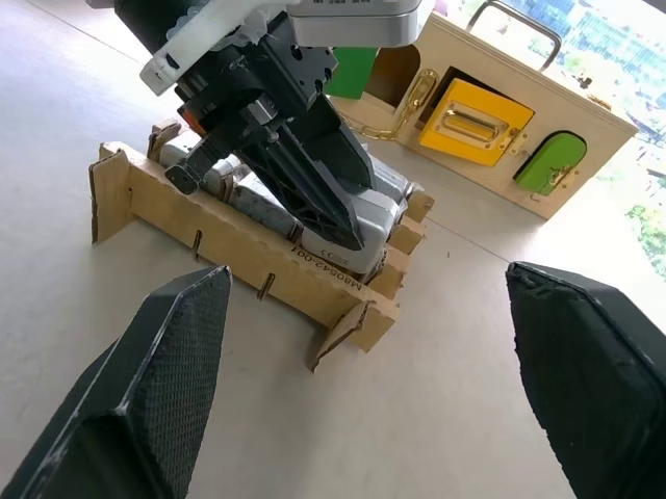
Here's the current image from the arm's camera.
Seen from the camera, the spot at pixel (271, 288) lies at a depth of 9in.
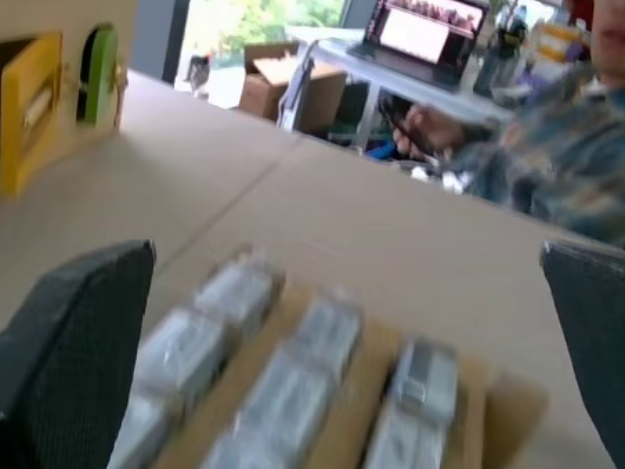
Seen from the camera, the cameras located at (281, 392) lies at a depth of 8in.
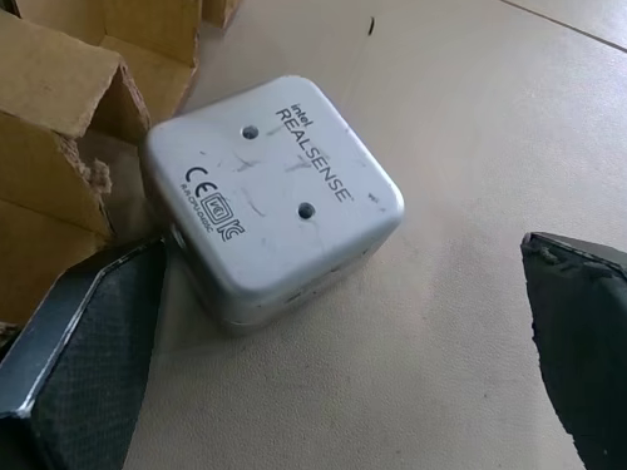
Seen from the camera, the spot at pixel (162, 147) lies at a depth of 3in.
